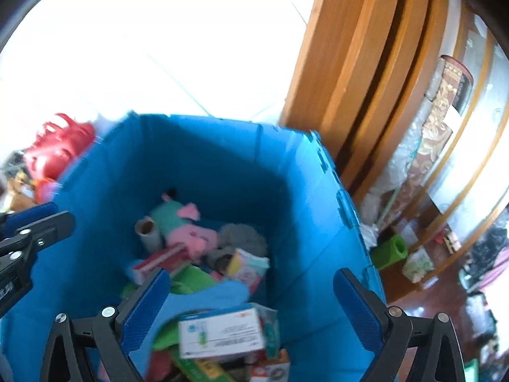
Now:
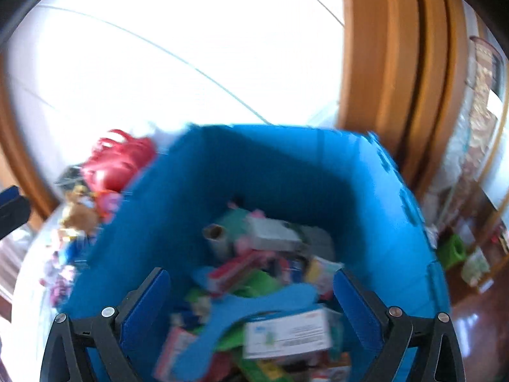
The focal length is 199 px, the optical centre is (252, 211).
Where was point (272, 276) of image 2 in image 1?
[203, 273]
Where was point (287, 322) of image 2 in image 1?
[219, 321]
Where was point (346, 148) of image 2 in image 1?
[284, 145]
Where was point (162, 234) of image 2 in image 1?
[93, 228]
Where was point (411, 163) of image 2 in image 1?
[354, 164]
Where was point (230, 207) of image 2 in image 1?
[163, 199]
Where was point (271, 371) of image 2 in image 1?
[210, 370]
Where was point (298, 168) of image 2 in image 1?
[233, 163]
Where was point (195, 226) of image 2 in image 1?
[126, 220]
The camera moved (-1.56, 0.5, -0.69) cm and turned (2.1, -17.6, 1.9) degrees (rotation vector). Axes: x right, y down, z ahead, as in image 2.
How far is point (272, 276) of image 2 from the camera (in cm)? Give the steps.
Match in image 1: (203, 273)
Lens distortion: small
Corrected for the turn = (203, 273) rotated by (-2.1, 17.6, -1.9) degrees = (267, 280)
Disparity in x = 267 - 272 = -5 px, too small to triangulate
Depth by eye: about 40.9 cm
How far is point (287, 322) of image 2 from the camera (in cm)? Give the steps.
Match in image 1: (219, 321)
Lens distortion: too large to triangulate
Depth by eye: about 24.6 cm
